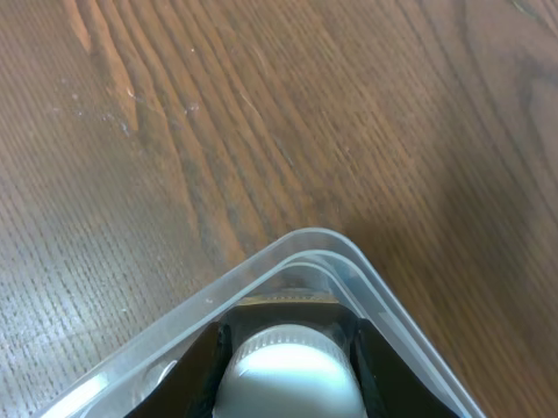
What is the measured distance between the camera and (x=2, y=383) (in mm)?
197

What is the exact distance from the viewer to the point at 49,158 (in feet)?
0.722

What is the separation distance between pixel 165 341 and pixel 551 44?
32.6 cm

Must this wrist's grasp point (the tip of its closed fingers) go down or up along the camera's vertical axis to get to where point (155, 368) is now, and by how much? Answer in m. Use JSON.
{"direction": "down", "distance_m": 0.055}

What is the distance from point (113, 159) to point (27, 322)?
0.331 ft

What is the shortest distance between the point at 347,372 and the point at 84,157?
20.3 centimetres

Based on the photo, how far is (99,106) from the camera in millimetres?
228

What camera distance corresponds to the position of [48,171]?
0.219m

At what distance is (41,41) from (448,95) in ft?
0.861

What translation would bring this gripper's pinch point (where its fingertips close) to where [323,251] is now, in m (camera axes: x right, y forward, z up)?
(0.027, 0.130, 0.009)

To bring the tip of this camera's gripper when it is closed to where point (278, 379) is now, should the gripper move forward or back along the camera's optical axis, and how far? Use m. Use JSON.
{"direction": "back", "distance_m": 0.019}

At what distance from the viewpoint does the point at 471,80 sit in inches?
10.04

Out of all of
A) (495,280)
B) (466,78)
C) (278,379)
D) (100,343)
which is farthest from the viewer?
(466,78)

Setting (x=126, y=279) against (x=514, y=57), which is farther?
(x=514, y=57)

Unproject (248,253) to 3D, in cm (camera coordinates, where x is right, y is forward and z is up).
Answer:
(-1.8, 22.1, -2.6)

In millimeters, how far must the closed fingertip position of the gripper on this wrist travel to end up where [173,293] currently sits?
133

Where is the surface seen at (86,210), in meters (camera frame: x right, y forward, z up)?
(-0.111, 0.217, -0.001)

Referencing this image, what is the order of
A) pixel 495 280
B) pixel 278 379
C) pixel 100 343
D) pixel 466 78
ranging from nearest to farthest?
pixel 278 379 < pixel 100 343 < pixel 495 280 < pixel 466 78

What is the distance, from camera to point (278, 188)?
229 mm

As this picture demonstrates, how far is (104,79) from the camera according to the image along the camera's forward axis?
0.231 metres

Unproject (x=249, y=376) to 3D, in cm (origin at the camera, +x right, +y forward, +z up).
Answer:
(-0.6, 7.7, -3.4)

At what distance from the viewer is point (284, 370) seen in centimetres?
7.7

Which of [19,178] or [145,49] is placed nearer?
[19,178]

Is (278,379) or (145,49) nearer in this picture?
(278,379)

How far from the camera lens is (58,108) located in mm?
225

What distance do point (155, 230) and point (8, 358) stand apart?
10.1 centimetres

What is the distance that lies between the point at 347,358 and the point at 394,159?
0.585 feet
